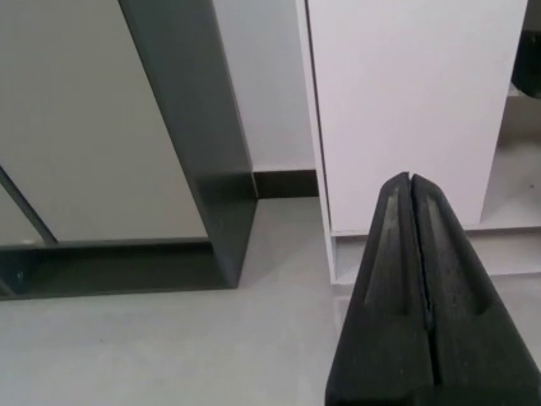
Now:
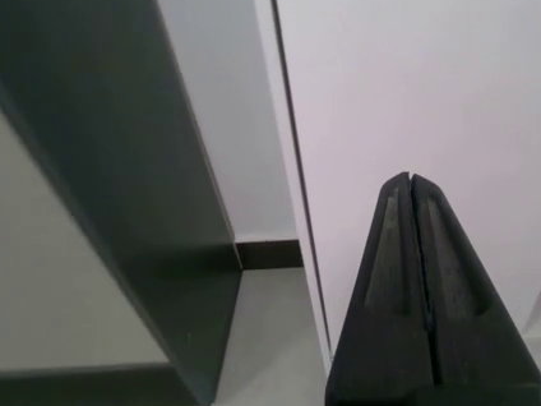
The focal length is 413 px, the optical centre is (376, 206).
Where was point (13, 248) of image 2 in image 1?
[108, 126]
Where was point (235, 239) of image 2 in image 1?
[253, 168]
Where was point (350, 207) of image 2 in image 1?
[345, 96]
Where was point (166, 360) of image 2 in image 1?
[206, 236]
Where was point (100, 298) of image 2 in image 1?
[163, 173]
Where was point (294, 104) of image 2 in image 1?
[308, 13]
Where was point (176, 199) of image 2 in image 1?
[214, 117]
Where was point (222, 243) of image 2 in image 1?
[243, 171]
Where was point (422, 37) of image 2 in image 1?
out of view
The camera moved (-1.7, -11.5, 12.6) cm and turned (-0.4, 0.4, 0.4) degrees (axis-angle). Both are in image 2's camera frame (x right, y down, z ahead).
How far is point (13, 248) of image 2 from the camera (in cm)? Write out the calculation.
Match in image 1: (108, 126)
Lens distortion: too large to triangulate
Depth by eye ≈ 30.0 cm
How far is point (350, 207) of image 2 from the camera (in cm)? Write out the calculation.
Match in image 1: (345, 96)
Lens distortion: small
With the camera's turn undone = (345, 96) rotated by (0.4, -0.4, -0.4) degrees = (341, 93)
Disparity in y = 93 - 207 = -114 px
Pixels from centre = 93 - 206 = -113 px
Depth = (focal length × move down - pixels from centre × move ahead) / disparity = (413 × (-11.5) - (-113) × 12.6) / (-114) = (-4749.5 - (-1423.8)) / (-114) = -3325.7 / (-114) = 29.2 cm
